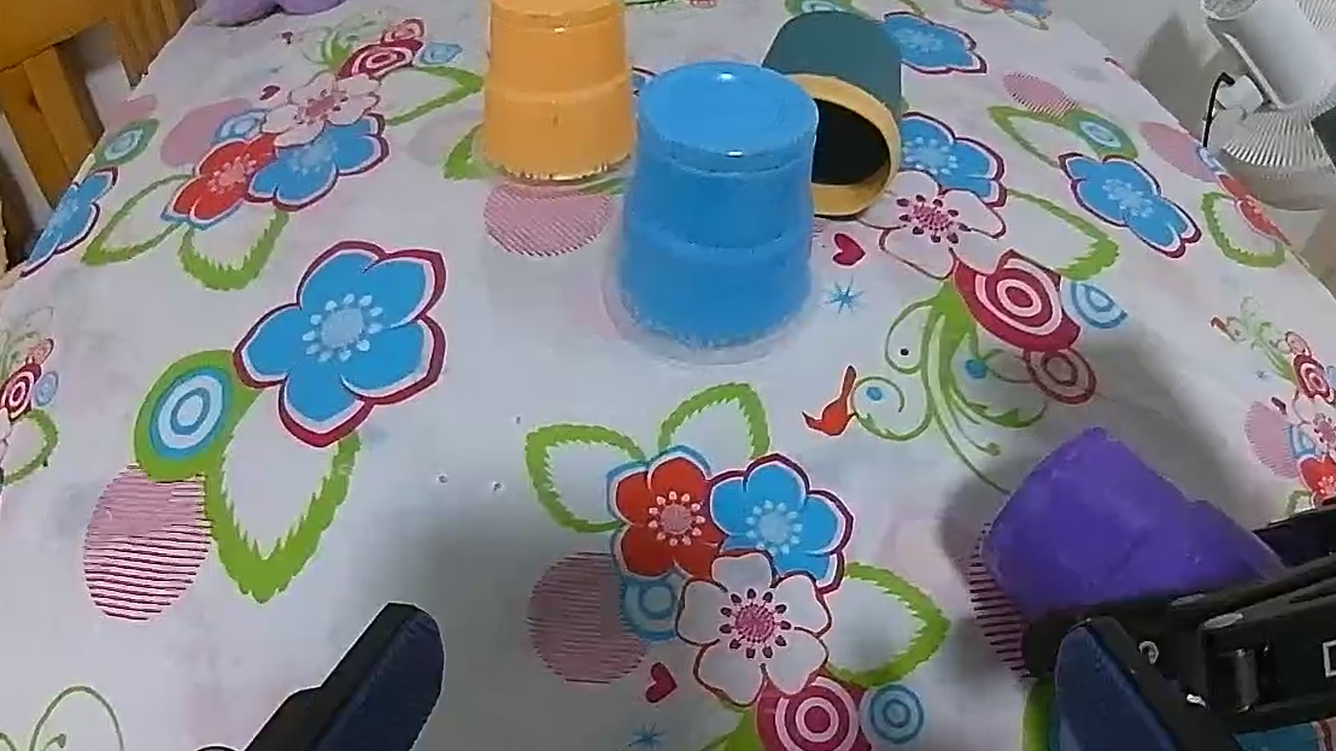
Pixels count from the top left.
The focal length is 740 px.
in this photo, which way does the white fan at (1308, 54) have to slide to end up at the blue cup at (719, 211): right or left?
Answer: Left.
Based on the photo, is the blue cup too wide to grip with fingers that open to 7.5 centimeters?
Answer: No.
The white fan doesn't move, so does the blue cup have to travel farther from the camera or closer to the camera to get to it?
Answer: Farther.
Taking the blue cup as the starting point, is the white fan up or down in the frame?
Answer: Up.
